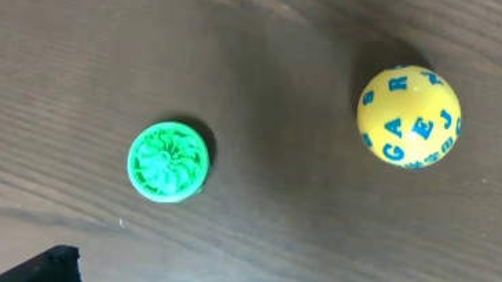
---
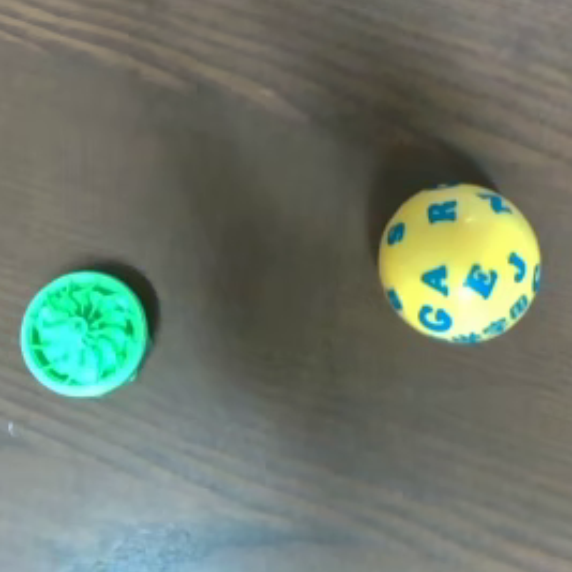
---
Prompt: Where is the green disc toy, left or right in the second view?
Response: Left

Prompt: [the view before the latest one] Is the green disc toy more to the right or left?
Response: Left

